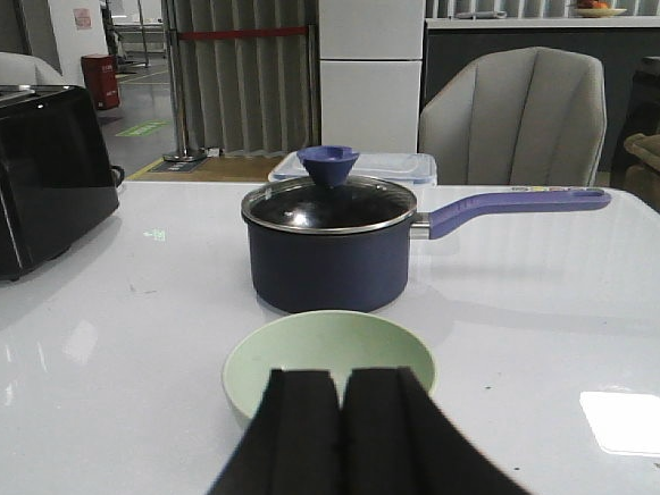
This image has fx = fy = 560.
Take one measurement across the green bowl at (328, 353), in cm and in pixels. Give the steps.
Real size ≈ 13.7 cm
Edges: (221, 378), (421, 341)
Size in pixels = √((421 − 221)² + (378 − 341)²) = 203 px
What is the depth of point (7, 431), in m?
0.389
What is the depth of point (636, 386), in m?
0.429
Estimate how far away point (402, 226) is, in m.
0.518
